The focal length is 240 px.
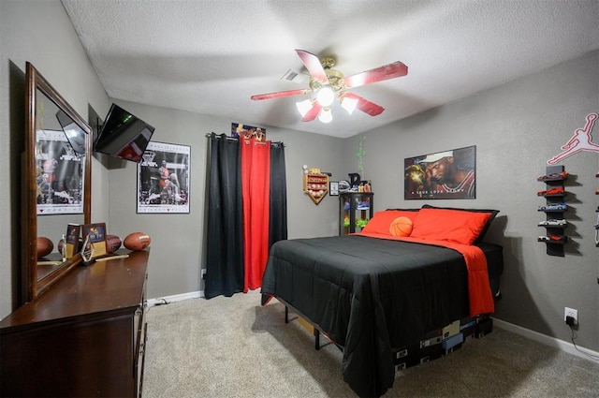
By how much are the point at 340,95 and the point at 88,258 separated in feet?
7.40

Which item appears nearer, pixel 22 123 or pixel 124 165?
pixel 22 123

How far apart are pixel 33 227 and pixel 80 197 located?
2.68 ft

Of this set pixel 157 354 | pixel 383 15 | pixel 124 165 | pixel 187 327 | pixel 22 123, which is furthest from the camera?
pixel 124 165

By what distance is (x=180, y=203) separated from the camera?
10.3 ft

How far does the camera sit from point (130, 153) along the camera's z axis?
2.45 meters

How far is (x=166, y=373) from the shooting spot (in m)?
1.76

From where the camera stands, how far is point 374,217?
334 cm

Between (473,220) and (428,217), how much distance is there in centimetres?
45

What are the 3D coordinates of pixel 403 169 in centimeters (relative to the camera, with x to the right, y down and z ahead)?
(149, -43, 349)

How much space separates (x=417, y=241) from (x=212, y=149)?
2.71 m

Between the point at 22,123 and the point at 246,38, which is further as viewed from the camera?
the point at 246,38

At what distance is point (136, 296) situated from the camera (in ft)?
3.51

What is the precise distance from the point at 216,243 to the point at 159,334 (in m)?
1.17

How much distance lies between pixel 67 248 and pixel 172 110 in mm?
2226

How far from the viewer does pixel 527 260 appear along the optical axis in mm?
2295

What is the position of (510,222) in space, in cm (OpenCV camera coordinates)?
(209, 23, 241)

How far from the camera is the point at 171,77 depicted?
92.3 inches

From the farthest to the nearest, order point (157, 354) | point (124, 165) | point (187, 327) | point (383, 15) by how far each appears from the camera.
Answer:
point (124, 165), point (187, 327), point (157, 354), point (383, 15)

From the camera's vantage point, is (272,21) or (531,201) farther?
(531,201)

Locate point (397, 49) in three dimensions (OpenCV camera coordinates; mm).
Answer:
(768, -1176, 1915)

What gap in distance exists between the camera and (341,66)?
6.98ft

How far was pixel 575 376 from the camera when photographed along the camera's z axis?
5.66 feet
